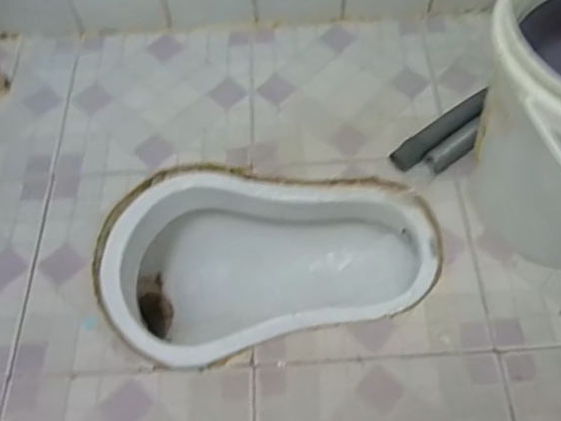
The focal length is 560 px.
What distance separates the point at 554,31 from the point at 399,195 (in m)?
0.291

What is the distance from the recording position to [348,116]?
882 millimetres

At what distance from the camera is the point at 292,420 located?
654 millimetres

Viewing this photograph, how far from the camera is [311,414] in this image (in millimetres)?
656

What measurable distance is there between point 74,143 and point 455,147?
0.569m

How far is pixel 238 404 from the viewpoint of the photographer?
66.7 centimetres

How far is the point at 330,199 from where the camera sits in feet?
2.741

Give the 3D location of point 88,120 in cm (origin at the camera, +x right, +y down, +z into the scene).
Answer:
(-29.8, -14.0, 88.8)

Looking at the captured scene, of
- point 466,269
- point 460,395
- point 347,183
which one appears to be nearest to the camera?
point 460,395

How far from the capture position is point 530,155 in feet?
1.893

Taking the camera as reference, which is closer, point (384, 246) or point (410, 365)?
point (410, 365)

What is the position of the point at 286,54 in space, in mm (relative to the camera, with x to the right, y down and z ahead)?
(10, -263, 943)

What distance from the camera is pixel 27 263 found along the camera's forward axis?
76.8cm

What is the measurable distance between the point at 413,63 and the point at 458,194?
0.263 metres

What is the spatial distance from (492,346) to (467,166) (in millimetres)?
262

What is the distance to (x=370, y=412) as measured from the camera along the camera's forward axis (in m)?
0.649

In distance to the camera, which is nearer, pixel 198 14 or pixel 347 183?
pixel 347 183

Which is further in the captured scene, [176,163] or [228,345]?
[176,163]

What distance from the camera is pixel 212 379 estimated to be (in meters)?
0.684

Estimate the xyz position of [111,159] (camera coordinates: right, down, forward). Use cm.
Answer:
(-25.1, -7.6, 84.9)

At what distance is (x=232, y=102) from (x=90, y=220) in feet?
0.934

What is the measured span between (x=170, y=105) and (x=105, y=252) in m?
0.265

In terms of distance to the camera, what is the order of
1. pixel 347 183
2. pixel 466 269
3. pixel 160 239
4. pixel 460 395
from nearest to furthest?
pixel 460 395 < pixel 466 269 < pixel 347 183 < pixel 160 239
